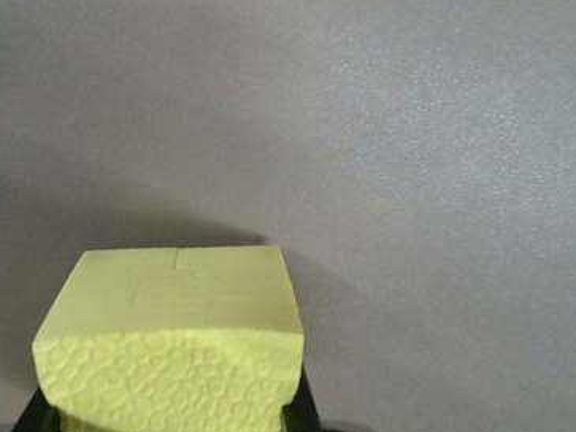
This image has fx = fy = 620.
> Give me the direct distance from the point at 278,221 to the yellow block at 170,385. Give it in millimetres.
80 mm
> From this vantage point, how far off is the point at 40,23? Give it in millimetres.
176 mm
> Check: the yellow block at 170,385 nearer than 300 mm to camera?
Yes
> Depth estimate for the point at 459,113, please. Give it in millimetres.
194 mm
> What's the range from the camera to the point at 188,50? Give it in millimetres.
182 mm
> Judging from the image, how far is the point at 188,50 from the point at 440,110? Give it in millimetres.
80 mm
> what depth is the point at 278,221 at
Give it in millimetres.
196 mm
